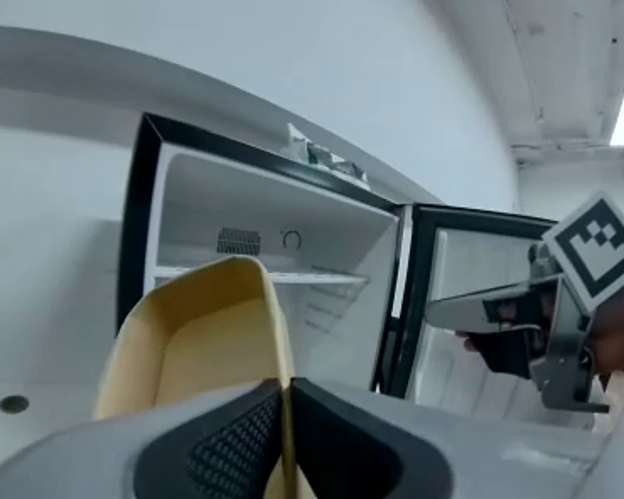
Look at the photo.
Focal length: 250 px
Pixel (275, 219) — depth?
(1) 35.0 inches
(2) 20.2 inches
(3) 60.4 inches
(4) 104.3 inches
Answer:
2
For this image, is the camera closer to pixel (388, 42) or not, when compared with pixel (476, 334)?
(1) Yes
(2) No
Answer:
2
how far behind pixel (473, 243), depth-wise, is pixel (419, 34)?
(1) 50.0 inches
(2) 90.7 inches
(3) 164.5 inches
(4) 27.6 inches
Answer:
4
I need to know which is nearer the camera, pixel (439, 159) or pixel (419, 324).
(1) pixel (419, 324)
(2) pixel (439, 159)
Answer:
1
How far is it from pixel (473, 243) over to pixel (388, 42)?
(1) 55.8 inches
(2) 38.4 inches
(3) 18.1 inches
(4) 26.4 inches
Answer:
2
How far are pixel (476, 334) and pixel (439, 159) from each other?
(1) 27.0 inches
(2) 48.4 inches
Answer:
2
Pixel (275, 219) is how far from pixel (419, 324)?
(1) 27.3 inches
(2) 57.0 inches
(3) 118.9 inches
(4) 13.1 inches
Answer:
4
